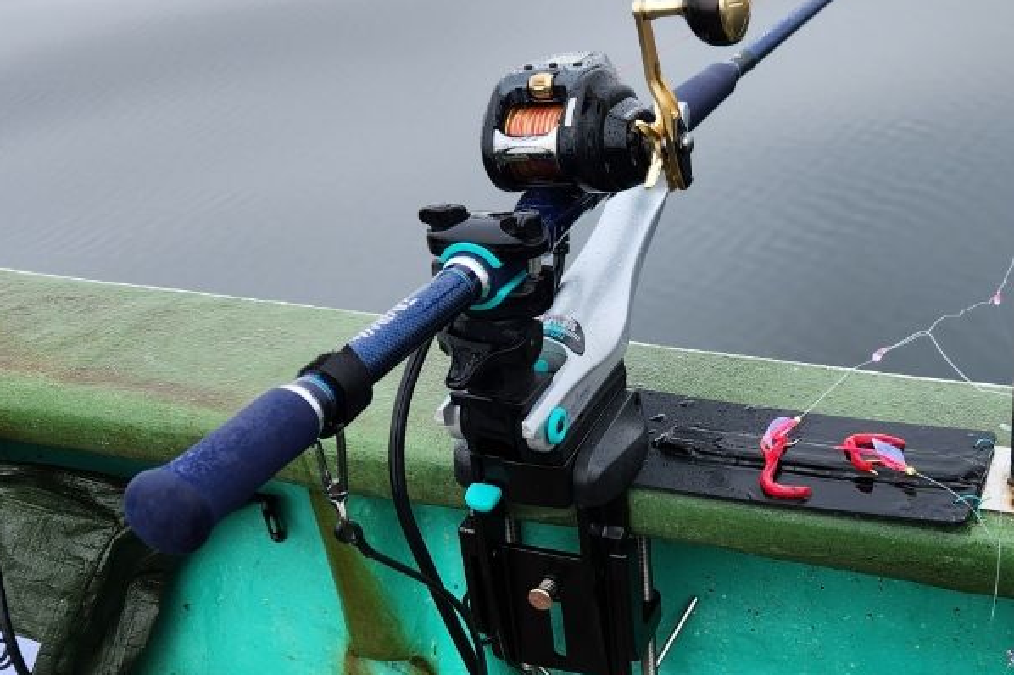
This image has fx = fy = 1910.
Prompt: If you measured from the camera, would the fishing rod at (524, 323) or the black electric cable at (456, 636) be closer?
a. the black electric cable
b. the fishing rod
Response: b

Prompt: How far is the blue foam rod grip from where the picture was taken?
a. 0.27 meters
b. 0.92 meters
c. 0.14 meters
d. 0.49 meters
Response: b

Prompt: Can you tell me whether the spot at pixel (540, 170) or the spot at pixel (165, 601) is closer to the camera?
a. the spot at pixel (165, 601)
b. the spot at pixel (540, 170)
Response: b

Prompt: How far from the camera would you say the spot at pixel (680, 574) is?
a. 0.54 meters
b. 1.48 meters
c. 2.43 meters
d. 0.90 meters
Response: b

Prompt: What's the distance between the blue foam rod grip at (221, 472) and the black electric cable at (456, 636)?
a. 0.11 meters
b. 0.23 meters
c. 0.51 meters
Response: c

